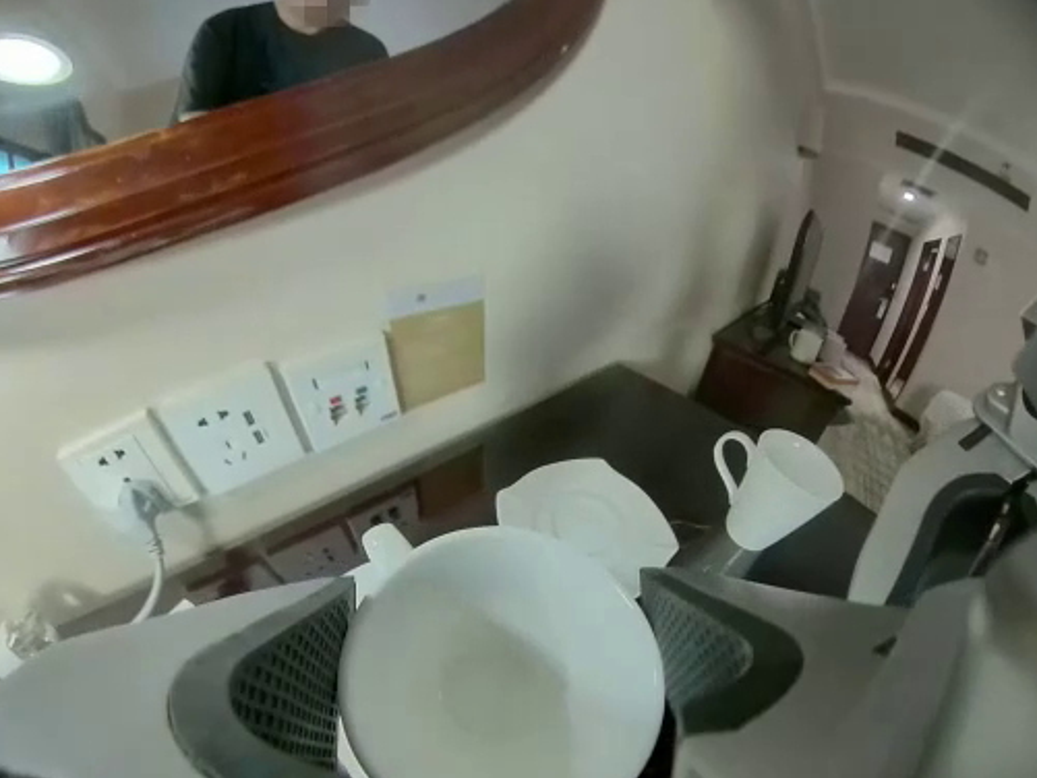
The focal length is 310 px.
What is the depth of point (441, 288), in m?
0.26
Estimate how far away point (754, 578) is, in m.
0.21
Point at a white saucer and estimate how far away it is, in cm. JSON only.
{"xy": [584, 505], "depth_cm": 27.4}
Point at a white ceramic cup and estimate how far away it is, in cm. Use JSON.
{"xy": [783, 483], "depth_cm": 18.4}
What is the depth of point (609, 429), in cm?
37.9
